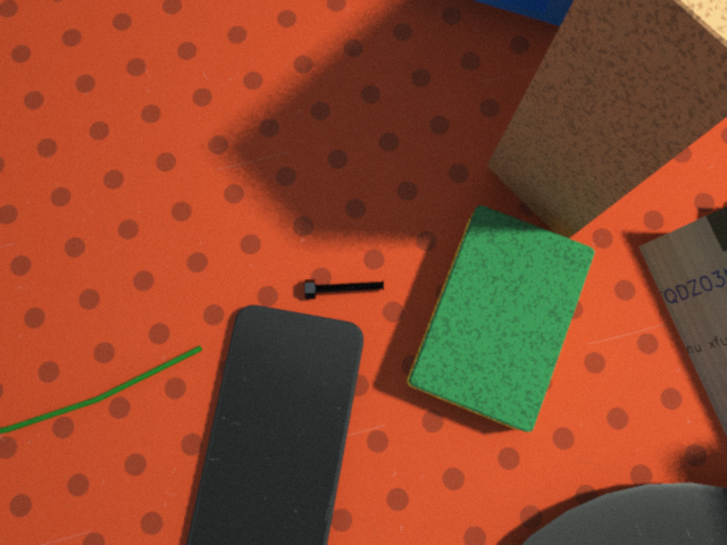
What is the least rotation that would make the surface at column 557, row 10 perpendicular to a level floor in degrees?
about 0 degrees
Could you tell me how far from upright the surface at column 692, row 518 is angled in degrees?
about 82 degrees
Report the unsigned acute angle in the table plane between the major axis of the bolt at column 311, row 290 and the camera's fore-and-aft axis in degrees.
about 88 degrees
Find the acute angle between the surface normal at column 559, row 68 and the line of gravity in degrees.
about 90 degrees
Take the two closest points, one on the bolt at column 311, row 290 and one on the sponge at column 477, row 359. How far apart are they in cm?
about 2.8 centimetres
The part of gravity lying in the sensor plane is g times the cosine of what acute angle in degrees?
about 80 degrees
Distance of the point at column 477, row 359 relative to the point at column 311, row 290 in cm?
about 9.2 centimetres
